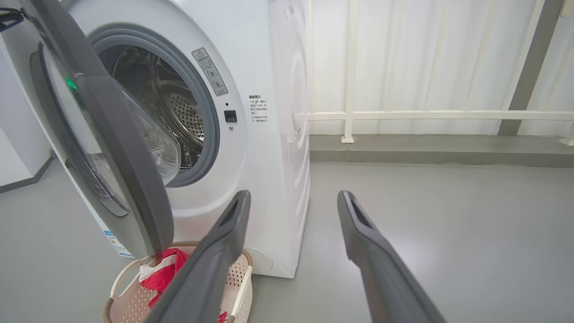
depth check: the spot at (306,192) beyond the white washer at (277,134)? -> Yes.
Estimate depth: the white rail at (403,115). (in cm) Use a full sentence. -> Looking through the camera, the white rail at (403,115) is about 111.4 cm away.
What distance separates the grey post at (525,67) from the camera in cm? Use a full sentence. -> Looking through the camera, the grey post at (525,67) is about 93.3 cm away.
How far away from the viewer does the spot at (380,167) sit in cm? Use a full sentence. -> From where the picture was taken, the spot at (380,167) is about 112.9 cm away.
What distance is the spot at (421,59) from the camera at in cm? Use a full sentence. -> Measured from the camera, the spot at (421,59) is 103.6 cm away.
Is the spot at (70,265) out past 200 cm from the camera? -> No.
